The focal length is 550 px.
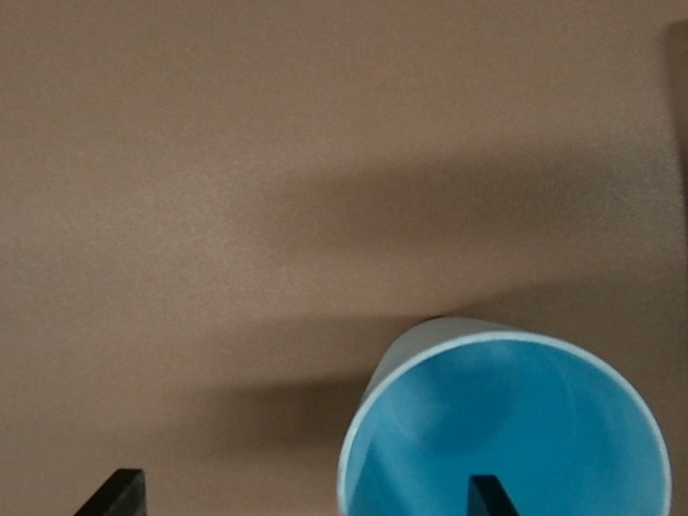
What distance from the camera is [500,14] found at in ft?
0.647

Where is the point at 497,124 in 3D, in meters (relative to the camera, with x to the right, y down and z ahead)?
(0.055, -0.048, 0.199)

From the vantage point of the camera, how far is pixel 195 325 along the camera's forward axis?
0.208 metres

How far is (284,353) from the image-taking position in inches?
8.14

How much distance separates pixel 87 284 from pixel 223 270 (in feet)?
0.174

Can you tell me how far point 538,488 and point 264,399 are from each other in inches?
4.01

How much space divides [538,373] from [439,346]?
0.078 m

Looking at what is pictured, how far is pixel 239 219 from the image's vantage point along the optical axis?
205 mm

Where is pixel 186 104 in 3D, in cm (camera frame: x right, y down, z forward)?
(-5.7, -5.6, 20.3)

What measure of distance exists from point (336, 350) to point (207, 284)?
2.15 inches

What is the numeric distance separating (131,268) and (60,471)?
8.8 centimetres

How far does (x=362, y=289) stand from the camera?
0.670ft

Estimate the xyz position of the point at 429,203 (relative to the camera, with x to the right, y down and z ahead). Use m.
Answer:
(0.031, -0.020, 0.202)

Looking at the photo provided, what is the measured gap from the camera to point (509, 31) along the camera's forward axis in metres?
0.197

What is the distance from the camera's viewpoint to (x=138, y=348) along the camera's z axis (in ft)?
0.685

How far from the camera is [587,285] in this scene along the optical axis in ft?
0.659

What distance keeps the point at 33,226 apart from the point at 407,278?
0.469 ft

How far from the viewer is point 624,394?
143 mm
